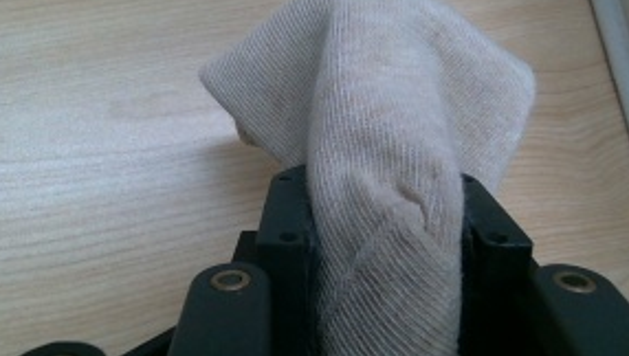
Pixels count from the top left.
(1) Camera-wise, the spot at pixel x=482, y=205 or the spot at pixel x=249, y=324, which is closer?
Solution: spot at pixel x=249, y=324
(2) which one is more distant the spot at pixel x=520, y=121 or the beige knitted sock at x=385, y=157
Solution: spot at pixel x=520, y=121
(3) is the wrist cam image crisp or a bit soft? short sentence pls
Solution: The image is a bit soft and grainy.
(4) The spot at pixel x=38, y=34 or the spot at pixel x=271, y=223, which one's closer?
Solution: spot at pixel x=271, y=223
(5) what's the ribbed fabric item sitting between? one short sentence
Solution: It's between the two black gripper fingers.
(6) Camera-to-spot at pixel x=370, y=161 range? (in mm)
Solution: 87
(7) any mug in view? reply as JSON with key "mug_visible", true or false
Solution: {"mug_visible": false}
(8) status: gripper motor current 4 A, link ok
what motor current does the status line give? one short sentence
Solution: The gripper motor current is 4 A.
